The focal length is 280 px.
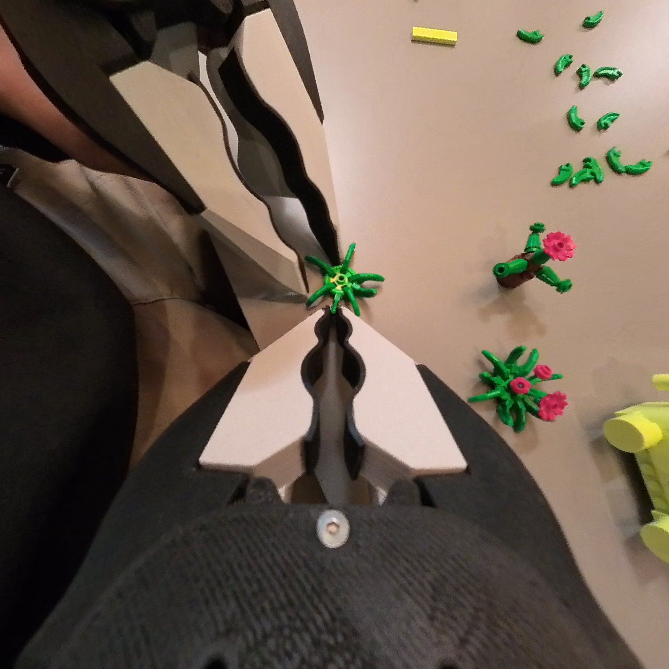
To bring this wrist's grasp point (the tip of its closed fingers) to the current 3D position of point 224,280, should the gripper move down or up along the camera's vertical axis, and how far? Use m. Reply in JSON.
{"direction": "up", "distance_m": 0.029}

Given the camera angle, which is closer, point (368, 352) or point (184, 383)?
point (368, 352)

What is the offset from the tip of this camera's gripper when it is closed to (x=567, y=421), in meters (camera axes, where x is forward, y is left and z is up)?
(0.001, -0.127, -0.062)

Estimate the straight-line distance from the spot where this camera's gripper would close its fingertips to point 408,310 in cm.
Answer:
4.3

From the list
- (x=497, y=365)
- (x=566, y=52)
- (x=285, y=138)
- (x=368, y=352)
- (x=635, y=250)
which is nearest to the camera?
(x=368, y=352)

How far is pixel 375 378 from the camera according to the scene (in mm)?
88

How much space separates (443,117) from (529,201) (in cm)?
8.1

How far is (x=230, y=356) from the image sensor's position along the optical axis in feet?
0.646

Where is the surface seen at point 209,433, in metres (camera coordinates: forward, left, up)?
(0.071, 0.032, -0.025)

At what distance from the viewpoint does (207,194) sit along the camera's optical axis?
4.02 inches

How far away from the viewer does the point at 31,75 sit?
7.5 centimetres

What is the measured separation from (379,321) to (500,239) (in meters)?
0.094

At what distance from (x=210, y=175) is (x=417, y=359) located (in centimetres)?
12.8

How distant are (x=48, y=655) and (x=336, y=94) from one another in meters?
0.257

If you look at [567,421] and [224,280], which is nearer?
[567,421]

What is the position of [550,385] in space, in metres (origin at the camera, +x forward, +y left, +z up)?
(0.157, -0.121, -0.028)

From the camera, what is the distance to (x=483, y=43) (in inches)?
8.02

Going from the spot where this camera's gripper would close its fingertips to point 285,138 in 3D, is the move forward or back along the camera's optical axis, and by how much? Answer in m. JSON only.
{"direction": "back", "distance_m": 0.031}

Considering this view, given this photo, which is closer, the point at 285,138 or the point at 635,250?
the point at 285,138

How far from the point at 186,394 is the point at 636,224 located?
0.312m

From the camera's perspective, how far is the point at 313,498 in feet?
0.475

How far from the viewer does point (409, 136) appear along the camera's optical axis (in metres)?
0.185

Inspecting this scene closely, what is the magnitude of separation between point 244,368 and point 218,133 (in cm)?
8.5

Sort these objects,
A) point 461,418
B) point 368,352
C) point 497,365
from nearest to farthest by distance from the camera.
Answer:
point 461,418 < point 368,352 < point 497,365

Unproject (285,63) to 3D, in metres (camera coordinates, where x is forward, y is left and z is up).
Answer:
(0.112, 0.020, 0.108)

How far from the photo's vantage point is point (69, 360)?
0.391 feet

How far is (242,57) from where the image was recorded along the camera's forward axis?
10.1 centimetres
